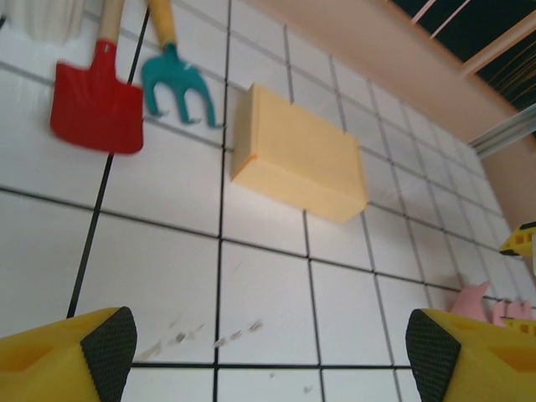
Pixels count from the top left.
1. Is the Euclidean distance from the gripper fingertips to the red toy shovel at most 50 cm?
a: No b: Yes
b
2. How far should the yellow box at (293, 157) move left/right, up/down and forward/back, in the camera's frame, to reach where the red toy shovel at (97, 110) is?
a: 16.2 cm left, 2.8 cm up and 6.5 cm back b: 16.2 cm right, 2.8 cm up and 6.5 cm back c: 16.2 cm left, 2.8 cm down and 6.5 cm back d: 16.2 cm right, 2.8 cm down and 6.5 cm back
a
